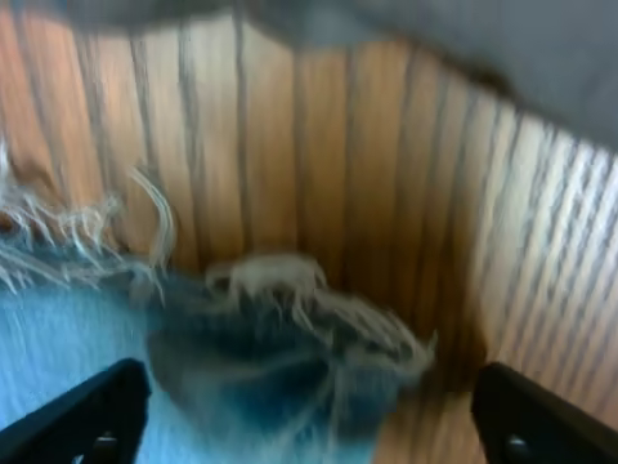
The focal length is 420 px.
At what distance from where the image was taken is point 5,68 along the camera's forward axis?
0.082 meters

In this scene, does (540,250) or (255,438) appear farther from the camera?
(255,438)

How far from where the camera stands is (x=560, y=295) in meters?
0.089

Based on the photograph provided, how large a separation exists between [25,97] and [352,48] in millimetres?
66

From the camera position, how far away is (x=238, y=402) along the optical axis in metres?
0.103

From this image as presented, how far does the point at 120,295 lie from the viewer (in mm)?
99

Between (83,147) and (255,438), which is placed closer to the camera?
(83,147)

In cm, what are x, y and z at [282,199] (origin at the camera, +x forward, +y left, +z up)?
(8.7, 0.5, 0.7)

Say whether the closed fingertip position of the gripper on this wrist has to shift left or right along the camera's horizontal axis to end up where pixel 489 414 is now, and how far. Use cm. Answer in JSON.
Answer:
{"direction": "right", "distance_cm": 3.8}

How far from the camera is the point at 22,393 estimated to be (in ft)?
0.387

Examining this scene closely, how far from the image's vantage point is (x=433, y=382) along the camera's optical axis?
0.333 feet

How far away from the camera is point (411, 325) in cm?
9.6

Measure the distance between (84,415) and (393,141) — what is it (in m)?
0.073

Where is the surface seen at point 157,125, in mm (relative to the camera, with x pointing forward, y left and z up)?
(83, 30, 21)

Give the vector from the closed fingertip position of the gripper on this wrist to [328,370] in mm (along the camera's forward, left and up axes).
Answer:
(0, -4, 3)

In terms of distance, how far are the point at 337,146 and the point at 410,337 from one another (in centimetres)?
4.7

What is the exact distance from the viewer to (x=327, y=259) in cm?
9.1

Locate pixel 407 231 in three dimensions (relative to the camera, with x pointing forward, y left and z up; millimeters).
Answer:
(87, -20, 0)

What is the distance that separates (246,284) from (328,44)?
0.052 m

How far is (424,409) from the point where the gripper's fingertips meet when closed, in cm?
3.3

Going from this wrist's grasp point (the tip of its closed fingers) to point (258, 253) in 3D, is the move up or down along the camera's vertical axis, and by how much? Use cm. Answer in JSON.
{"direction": "up", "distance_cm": 3.0}

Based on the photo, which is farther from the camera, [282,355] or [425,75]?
[282,355]

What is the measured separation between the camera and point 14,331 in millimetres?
109

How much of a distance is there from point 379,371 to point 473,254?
34mm

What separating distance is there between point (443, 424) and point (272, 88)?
92mm
